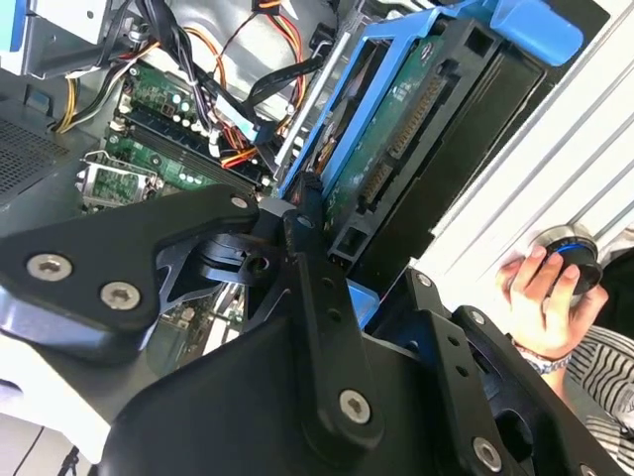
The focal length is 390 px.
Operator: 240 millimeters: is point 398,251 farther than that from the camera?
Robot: No
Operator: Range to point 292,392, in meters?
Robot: 0.07 meters
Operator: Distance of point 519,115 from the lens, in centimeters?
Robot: 10 centimeters
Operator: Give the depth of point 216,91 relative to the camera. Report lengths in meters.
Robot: 0.31 meters
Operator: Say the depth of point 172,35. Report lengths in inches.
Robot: 11 inches
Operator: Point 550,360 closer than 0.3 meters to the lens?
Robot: No
